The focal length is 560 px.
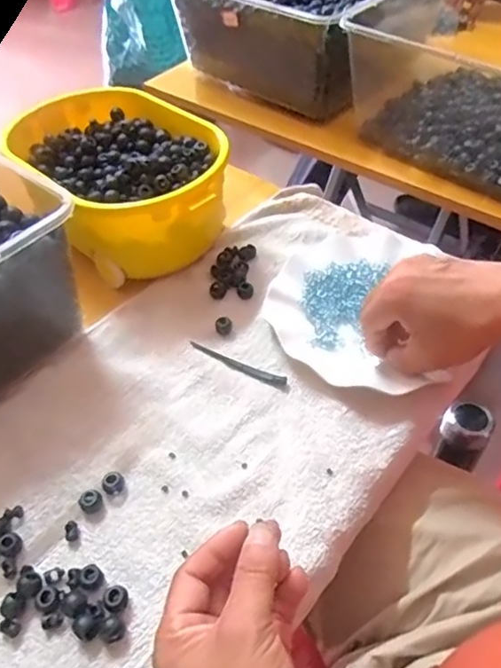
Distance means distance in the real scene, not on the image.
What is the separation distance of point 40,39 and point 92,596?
256.2cm

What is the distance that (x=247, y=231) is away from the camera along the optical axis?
0.59 meters

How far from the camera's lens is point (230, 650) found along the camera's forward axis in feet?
0.86

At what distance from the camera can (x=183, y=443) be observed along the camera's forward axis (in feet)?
1.42

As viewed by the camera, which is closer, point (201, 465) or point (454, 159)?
point (201, 465)

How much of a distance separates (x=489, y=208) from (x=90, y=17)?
2.29m

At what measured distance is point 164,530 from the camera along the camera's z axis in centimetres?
38.9

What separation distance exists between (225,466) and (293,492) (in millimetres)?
54

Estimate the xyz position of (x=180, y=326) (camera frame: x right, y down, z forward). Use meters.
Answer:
(-0.063, -0.006, 0.509)

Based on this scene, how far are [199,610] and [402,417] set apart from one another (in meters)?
0.22

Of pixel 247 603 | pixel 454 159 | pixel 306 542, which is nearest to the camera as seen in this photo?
pixel 247 603

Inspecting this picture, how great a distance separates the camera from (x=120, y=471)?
41.9 centimetres

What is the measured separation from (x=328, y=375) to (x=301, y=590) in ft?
0.55

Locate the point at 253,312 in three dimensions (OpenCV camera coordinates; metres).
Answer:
(0.002, -0.020, 0.526)

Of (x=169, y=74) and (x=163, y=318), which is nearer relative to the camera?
(x=163, y=318)

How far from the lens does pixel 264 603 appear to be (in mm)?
280

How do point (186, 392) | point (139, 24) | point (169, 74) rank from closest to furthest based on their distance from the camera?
point (186, 392) → point (169, 74) → point (139, 24)

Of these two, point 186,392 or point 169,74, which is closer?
point 186,392

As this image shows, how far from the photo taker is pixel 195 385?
0.47m

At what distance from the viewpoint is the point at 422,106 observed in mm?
710

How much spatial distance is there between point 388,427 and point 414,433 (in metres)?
0.02

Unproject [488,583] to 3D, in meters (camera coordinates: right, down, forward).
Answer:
(0.170, 0.178, 0.400)

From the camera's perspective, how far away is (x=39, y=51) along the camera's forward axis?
2.37m
